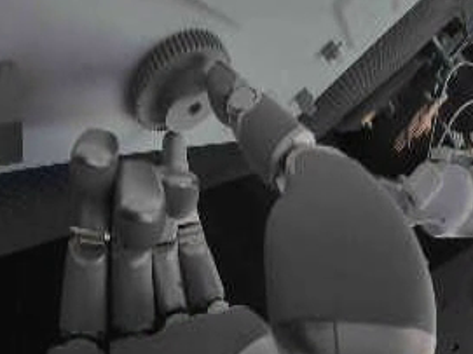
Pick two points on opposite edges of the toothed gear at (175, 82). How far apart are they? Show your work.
Actual size ~ 5.7 cm
Opposite edges: (156, 129), (197, 29)
Size in the image = sqrt((197 - 156)**2 + (129 - 29)**2) = 108 px
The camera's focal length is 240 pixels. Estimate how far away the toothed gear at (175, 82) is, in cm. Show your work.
Distance from the camera = focal length * actual size / size in the image = 240 * 5.7 / 108 = 12.7 cm
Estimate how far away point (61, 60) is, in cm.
8.0
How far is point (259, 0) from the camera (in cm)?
11.3
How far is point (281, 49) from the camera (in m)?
0.17
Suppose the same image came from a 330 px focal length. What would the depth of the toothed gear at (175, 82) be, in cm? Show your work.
Distance from the camera = focal length * actual size / size in the image = 330 * 5.7 / 108 = 17.4 cm
